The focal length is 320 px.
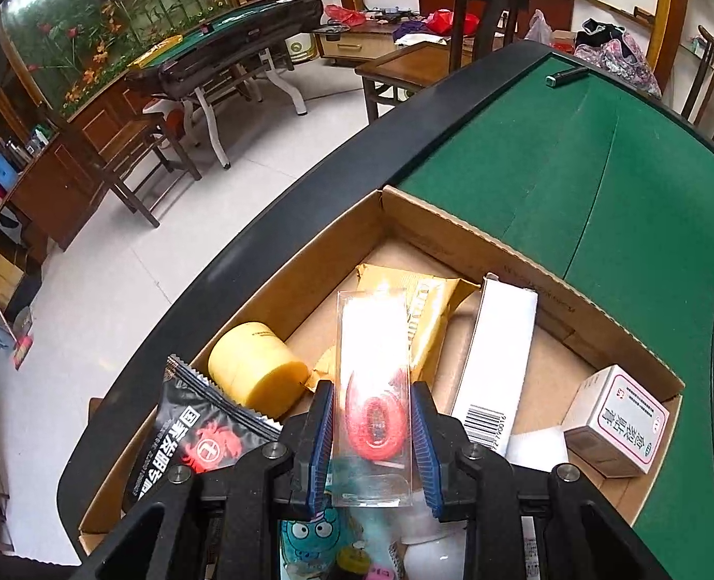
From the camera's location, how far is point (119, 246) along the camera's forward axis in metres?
1.478

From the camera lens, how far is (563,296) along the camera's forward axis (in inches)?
4.93

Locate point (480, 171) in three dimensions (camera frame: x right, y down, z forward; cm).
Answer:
(9.4, -9.2, 21.9)

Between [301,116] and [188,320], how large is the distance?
1.882 metres

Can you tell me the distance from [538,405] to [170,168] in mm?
2187

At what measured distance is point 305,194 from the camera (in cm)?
22.9

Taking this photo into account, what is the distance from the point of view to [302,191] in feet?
0.759

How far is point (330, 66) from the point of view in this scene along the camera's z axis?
2109mm

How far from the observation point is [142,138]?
119.0 cm

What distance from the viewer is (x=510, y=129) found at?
0.796 ft

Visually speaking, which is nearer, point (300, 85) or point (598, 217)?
point (598, 217)

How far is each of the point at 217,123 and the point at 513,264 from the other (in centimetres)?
240.7

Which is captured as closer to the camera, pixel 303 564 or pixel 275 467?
pixel 275 467

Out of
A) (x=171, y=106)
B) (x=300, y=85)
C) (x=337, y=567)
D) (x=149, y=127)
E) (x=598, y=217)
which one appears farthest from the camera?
(x=300, y=85)

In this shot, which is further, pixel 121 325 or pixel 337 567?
pixel 121 325

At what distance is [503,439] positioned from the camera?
0.105 meters

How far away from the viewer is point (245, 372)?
126mm

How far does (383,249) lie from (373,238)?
1.0 centimetres

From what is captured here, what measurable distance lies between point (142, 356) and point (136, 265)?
5.059 ft

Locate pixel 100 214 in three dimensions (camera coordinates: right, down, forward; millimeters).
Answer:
(-1912, -593, 1753)

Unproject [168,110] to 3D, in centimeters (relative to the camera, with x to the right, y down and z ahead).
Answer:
(-129.1, -123.7, 163.5)

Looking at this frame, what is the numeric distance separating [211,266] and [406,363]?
16.2 cm

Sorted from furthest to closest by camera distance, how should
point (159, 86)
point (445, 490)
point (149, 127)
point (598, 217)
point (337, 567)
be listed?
point (149, 127) > point (159, 86) > point (598, 217) > point (337, 567) > point (445, 490)
